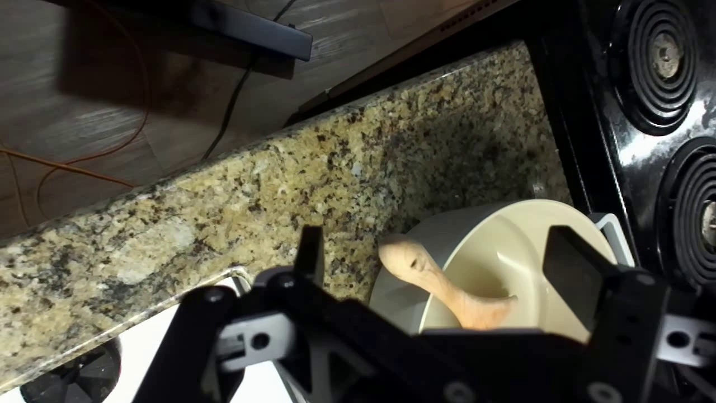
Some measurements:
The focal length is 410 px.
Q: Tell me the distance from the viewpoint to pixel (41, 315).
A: That's 28.6 centimetres.
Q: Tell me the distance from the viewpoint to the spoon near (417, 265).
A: That's 21.7 centimetres.
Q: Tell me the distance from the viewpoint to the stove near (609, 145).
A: That's 46.6 centimetres.
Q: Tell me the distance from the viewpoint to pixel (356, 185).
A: That's 39.0 centimetres.
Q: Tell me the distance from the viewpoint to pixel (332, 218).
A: That's 38.0 centimetres.
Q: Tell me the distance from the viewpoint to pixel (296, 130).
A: That's 36.5 centimetres.
